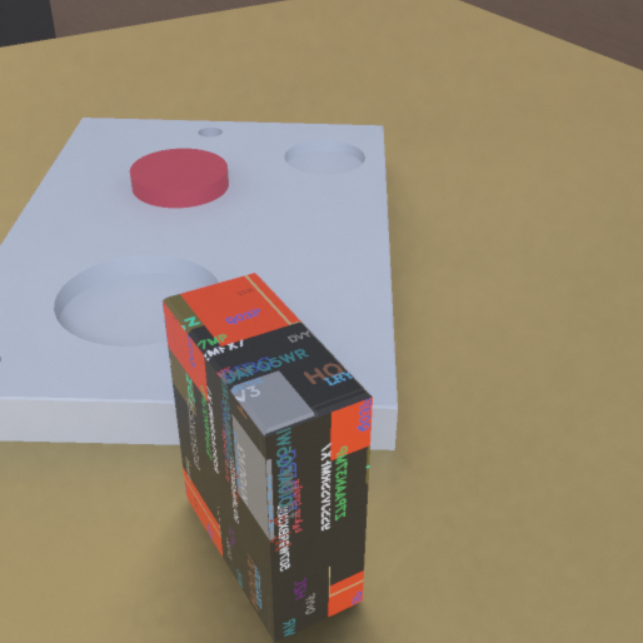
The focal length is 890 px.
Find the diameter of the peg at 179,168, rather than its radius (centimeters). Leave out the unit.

3.2

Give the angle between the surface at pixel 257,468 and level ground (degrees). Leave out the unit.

90

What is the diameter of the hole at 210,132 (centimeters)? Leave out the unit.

0.9

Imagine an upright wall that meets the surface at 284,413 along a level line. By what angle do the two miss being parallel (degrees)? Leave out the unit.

90

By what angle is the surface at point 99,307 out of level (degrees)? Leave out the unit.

0

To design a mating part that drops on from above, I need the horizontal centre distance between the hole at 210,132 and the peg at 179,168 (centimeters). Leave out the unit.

4.5

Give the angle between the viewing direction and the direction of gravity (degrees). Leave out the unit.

55

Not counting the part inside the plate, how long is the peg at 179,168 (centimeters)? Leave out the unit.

0.6

